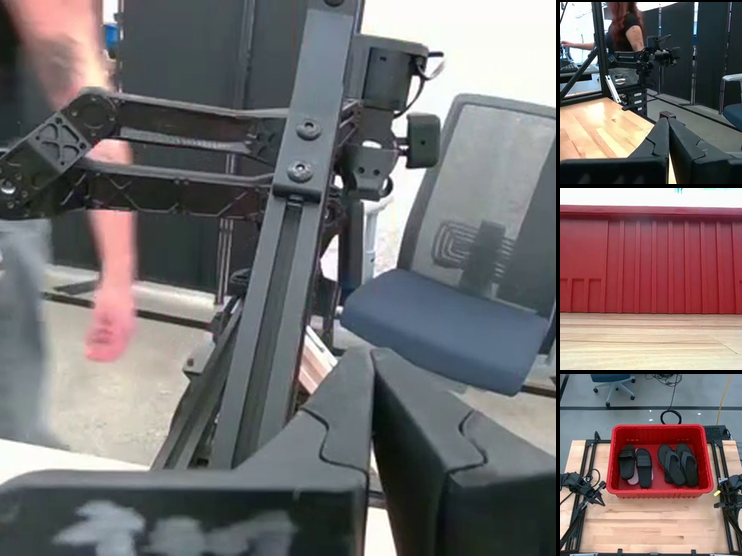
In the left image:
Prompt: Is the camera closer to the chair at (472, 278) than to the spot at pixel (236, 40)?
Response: yes

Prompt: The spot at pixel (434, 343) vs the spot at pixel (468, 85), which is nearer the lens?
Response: the spot at pixel (434, 343)

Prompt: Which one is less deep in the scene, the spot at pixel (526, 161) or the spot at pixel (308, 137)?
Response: the spot at pixel (308, 137)

